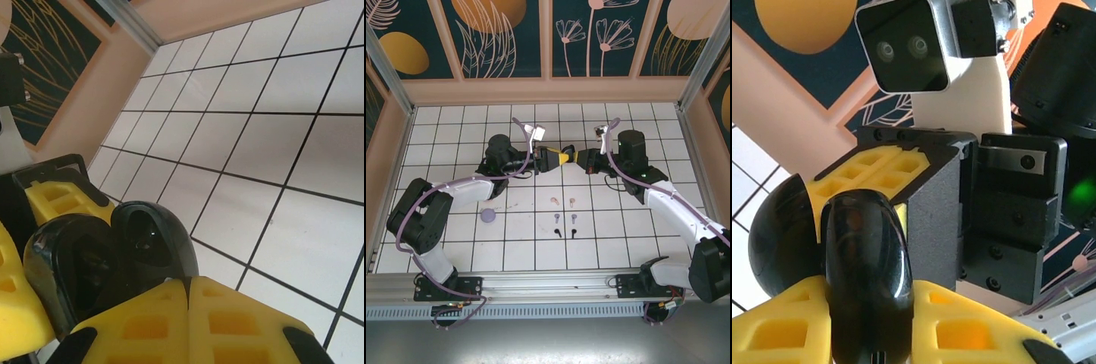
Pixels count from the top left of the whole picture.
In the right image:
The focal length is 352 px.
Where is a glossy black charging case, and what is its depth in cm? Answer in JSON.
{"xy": [867, 267], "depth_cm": 7.7}
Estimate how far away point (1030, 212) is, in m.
0.14
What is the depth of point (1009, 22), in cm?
14.3
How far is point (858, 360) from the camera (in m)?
0.08
